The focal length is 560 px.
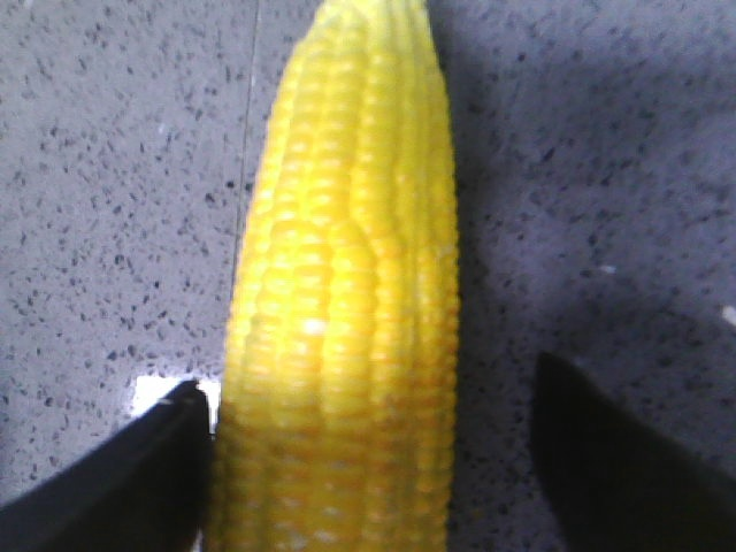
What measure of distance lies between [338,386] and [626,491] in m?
0.047

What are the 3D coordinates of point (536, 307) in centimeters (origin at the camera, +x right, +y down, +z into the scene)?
(4.2, 1.1, 14.0)

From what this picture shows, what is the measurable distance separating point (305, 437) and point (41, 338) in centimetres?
9.9

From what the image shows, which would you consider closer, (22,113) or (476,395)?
(476,395)

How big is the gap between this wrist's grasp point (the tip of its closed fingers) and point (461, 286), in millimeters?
43

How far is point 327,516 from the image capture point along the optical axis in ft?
0.311

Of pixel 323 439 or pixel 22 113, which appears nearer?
pixel 323 439

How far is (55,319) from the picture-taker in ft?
0.513

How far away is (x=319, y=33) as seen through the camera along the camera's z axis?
0.382 feet

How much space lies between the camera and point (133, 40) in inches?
6.22

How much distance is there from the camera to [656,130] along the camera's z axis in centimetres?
13.9

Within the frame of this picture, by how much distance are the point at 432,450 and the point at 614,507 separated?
0.031m

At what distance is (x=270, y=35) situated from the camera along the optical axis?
0.153m

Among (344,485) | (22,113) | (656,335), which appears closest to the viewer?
(344,485)

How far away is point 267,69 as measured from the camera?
15.2 centimetres

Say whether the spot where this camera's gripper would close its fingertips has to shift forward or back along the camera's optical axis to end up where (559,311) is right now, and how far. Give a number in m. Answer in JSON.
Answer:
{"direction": "forward", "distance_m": 0.023}

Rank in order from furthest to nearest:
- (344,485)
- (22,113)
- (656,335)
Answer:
(22,113)
(656,335)
(344,485)

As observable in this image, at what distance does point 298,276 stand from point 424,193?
0.095ft

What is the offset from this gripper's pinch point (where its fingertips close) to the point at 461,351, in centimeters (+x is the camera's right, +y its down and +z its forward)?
(2.1, -1.0, 2.5)

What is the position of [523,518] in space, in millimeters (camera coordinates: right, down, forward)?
(38, 61, 137)

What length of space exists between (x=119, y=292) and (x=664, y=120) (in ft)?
0.480

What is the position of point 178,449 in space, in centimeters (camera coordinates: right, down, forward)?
(-3.3, 3.3, 10.2)

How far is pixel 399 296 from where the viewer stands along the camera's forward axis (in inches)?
3.99

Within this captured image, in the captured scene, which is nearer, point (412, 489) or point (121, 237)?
point (412, 489)

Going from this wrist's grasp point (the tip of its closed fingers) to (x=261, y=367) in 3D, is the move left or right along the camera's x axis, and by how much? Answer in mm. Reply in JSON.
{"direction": "left", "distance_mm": 21}

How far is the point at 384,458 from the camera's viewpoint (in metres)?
0.097

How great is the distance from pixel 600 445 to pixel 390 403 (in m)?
0.035
